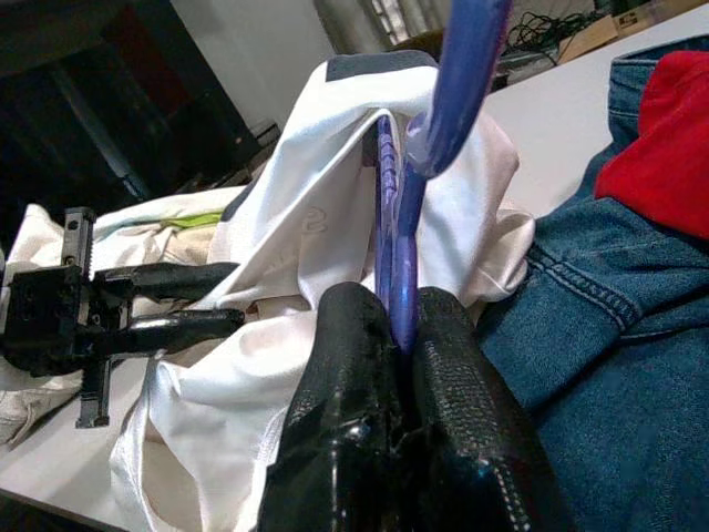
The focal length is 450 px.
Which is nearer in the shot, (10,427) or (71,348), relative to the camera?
(71,348)

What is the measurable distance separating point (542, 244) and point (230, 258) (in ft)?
0.589

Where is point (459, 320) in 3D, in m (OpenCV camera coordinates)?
(0.019, 0.010, 0.079)

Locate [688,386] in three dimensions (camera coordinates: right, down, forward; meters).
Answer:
(0.138, 0.050, 0.181)

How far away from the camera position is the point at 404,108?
18.3 cm

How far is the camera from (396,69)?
0.643ft

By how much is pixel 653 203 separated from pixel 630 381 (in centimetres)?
9.2

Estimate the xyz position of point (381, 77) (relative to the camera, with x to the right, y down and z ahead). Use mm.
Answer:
(12, -82, 193)

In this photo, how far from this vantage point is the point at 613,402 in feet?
0.629

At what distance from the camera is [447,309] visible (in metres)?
0.081

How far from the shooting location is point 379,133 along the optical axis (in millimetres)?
180

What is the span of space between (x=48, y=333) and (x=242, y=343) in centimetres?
9.6

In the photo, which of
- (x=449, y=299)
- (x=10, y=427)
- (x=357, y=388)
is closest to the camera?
(x=357, y=388)

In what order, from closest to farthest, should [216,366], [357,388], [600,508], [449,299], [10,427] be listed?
1. [357,388]
2. [449,299]
3. [600,508]
4. [216,366]
5. [10,427]

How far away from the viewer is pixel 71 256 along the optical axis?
23.2 centimetres

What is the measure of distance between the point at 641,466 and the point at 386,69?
192 millimetres

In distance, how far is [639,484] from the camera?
0.532ft

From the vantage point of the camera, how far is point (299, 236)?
0.218m

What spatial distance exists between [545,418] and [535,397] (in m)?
0.010

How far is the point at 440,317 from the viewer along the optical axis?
0.079m

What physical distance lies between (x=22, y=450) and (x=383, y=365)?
0.618m

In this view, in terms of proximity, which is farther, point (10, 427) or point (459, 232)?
point (10, 427)
